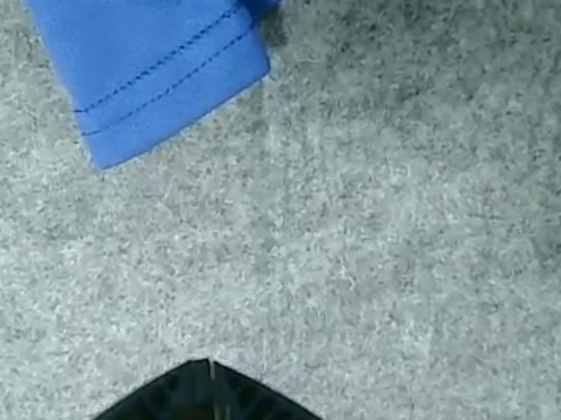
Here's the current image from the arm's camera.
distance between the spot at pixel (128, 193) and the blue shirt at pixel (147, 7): 0.057 m
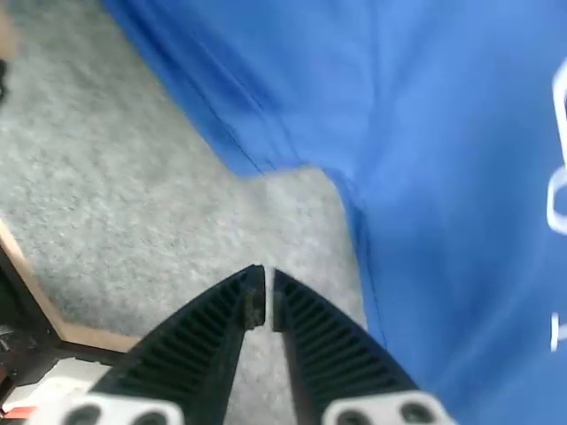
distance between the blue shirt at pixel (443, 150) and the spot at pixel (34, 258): 0.208 m
